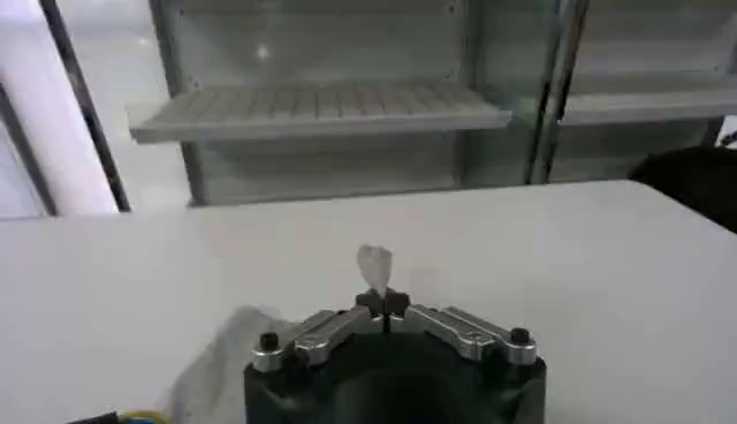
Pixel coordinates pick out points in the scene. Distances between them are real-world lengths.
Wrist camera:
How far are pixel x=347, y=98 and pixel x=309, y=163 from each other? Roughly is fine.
around 33 cm
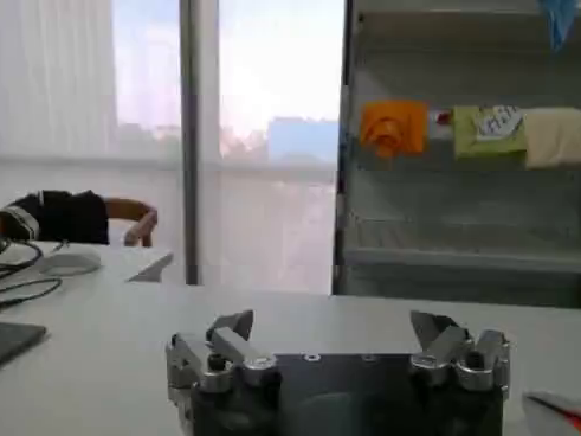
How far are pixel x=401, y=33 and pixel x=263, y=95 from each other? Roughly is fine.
around 67 cm
